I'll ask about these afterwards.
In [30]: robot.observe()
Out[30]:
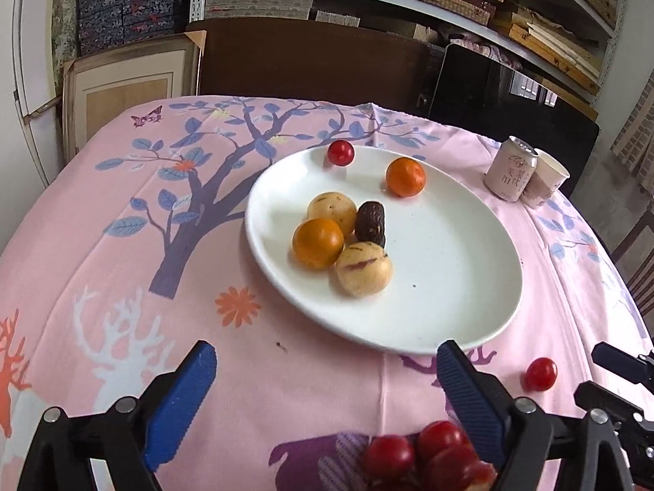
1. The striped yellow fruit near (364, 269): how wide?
1.6 inches
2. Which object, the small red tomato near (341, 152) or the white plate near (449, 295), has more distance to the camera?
The small red tomato
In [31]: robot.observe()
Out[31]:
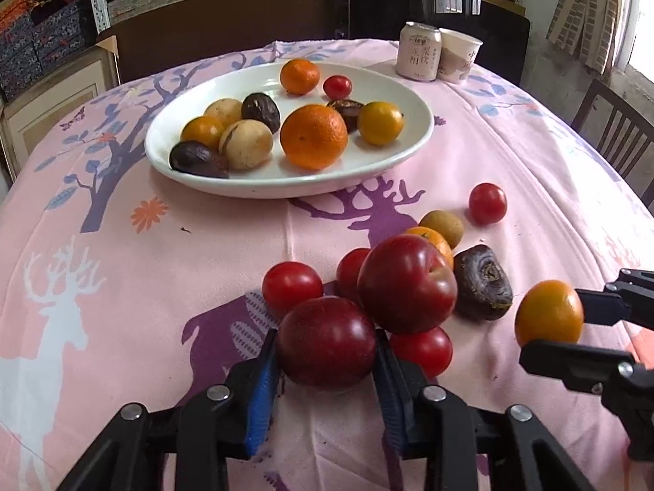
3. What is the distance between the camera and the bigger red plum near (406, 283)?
4.1 inches
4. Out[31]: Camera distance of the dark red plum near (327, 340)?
3.7 inches
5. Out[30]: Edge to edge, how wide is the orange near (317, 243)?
1.5 inches
